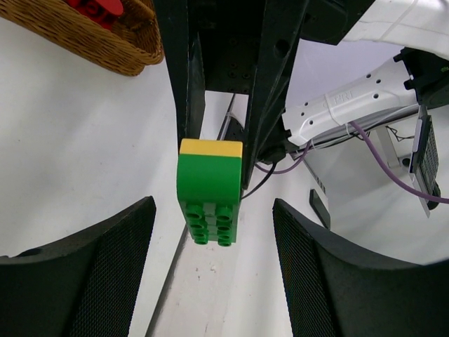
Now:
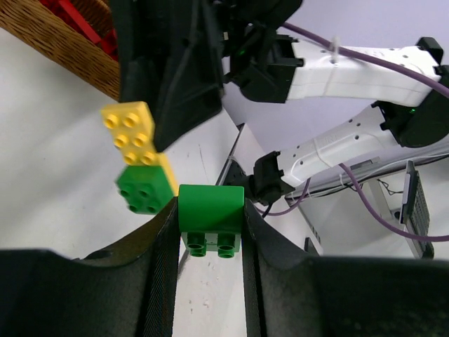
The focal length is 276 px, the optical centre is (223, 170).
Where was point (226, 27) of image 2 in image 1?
out of view
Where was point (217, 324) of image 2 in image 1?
[225, 286]
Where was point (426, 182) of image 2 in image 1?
[438, 126]
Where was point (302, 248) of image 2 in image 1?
[307, 200]
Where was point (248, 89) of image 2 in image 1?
moved
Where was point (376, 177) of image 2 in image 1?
[384, 124]
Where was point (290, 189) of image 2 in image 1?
[295, 148]
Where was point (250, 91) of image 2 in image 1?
moved
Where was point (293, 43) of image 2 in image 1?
out of view
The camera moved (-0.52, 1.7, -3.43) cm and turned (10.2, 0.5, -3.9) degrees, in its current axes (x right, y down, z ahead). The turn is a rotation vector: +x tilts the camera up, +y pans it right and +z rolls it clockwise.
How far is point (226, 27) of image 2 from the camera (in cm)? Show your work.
Match in image 1: out of view, so can't triangulate
Depth ≈ 27.3 cm
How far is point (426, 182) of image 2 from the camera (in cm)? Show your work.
Match in image 1: (438, 126)
Lens distortion: small
Without the rotation = (438, 126) rotated by (-10.2, -0.5, 3.9) degrees = (433, 190)
Parallax in y = 190 - 182 = 8 px, too small to triangulate
Depth ≈ 85.8 cm
